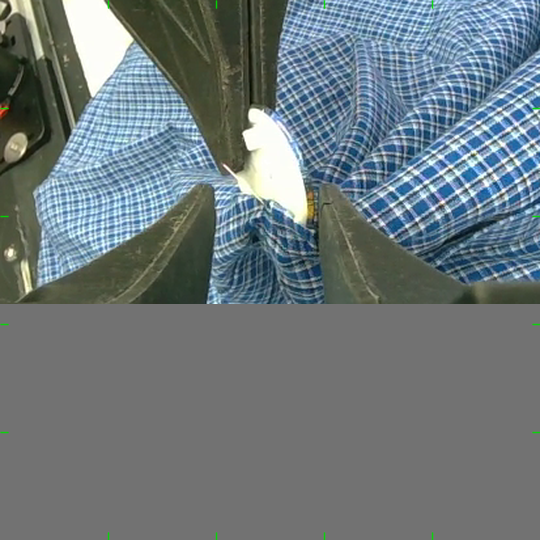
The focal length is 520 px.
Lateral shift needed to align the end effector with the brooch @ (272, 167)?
Right: 0.002 m.

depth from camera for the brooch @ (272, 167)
Approx. 0.150 m.

